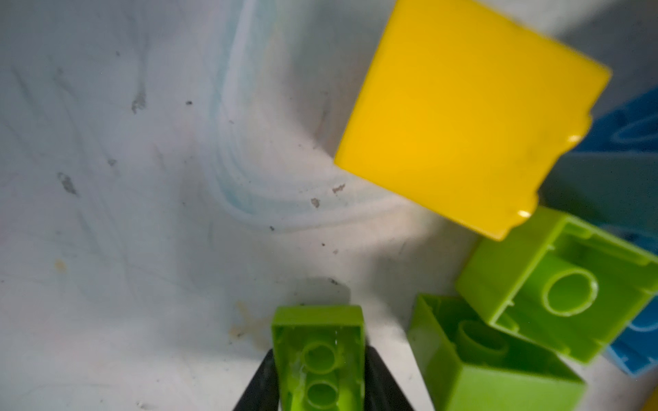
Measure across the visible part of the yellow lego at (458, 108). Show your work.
Physical size ≈ 4.3 cm
Opposite edges: (370, 66), (558, 155)
Size in pixels = √((558 − 370)² + (155 − 66)²) = 208 px
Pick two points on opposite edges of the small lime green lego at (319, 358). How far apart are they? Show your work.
Physical size ≈ 3.1 cm
Opposite edges: (274, 358), (364, 358)
Size in pixels = 364 − 274 = 90 px
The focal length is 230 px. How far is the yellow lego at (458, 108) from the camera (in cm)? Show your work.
Distance from the camera = focal length × physical size / size in pixels = 230 × 4.3 / 208 = 4.8 cm
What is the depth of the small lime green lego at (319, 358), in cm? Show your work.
Distance from the camera = focal length × physical size / size in pixels = 230 × 3.1 / 90 = 7.9 cm
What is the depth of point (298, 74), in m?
0.07
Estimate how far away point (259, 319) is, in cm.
9.4
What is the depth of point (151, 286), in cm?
9.3
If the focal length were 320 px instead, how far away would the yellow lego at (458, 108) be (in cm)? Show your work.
Distance from the camera = focal length × physical size / size in pixels = 320 × 4.3 / 208 = 6.6 cm
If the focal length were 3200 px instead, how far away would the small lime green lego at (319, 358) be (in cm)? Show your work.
Distance from the camera = focal length × physical size / size in pixels = 3200 × 3.1 / 90 = 110.2 cm
